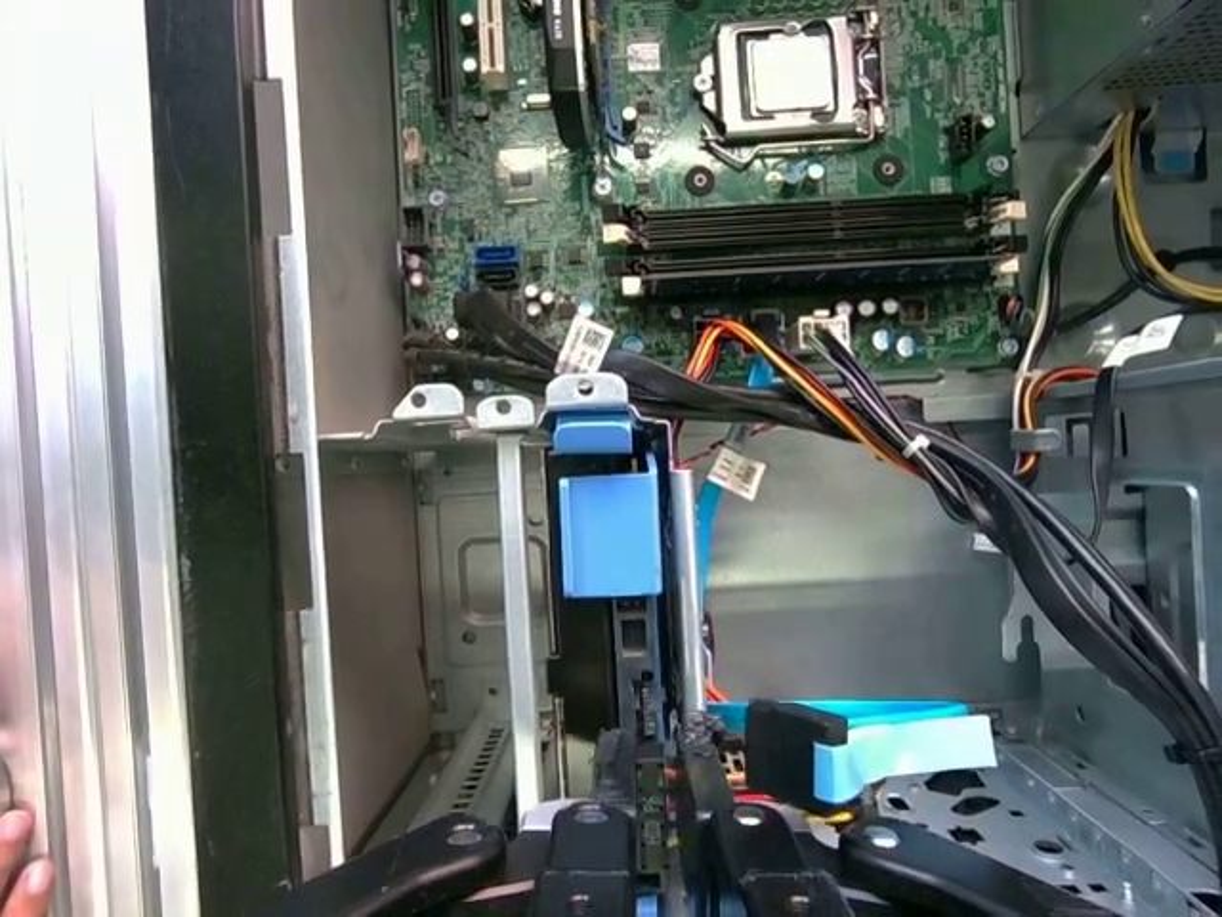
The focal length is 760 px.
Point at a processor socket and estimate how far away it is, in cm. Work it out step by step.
Position in the image: (783, 81)
Endpoints: (696, 87), (882, 75)
Span in the image = √((882 - 696)² + (87 - 75)²) = 186 px
Physical span ≈ 7.4 cm
Distance = focal length × physical span / span in the image = 760 × 7.4 / 186 = 30.2 cm
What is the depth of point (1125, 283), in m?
0.301
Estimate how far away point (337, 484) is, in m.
0.228
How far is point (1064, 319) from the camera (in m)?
0.306
